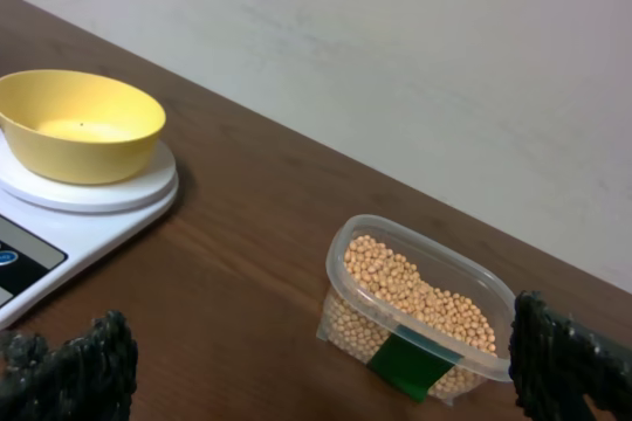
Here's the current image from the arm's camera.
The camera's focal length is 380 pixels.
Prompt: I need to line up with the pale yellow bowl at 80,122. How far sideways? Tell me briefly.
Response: It comes to 8.3 in left.

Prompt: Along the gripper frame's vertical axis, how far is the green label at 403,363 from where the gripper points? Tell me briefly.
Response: The gripper should go 5.5 in down.

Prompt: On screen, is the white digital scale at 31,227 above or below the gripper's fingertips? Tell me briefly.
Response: In the camera image, the white digital scale at 31,227 is above the gripper's fingertips.

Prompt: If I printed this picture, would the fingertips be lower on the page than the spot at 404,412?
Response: No.

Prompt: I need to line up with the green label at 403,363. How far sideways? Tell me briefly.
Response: It comes to 2.5 in right.

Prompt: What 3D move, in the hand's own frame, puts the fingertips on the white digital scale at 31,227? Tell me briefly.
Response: You'd move 7.7 in left, 1.9 in down and 6.2 in forward.

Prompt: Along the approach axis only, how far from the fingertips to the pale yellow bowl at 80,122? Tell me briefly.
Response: Something like 10.5 in.

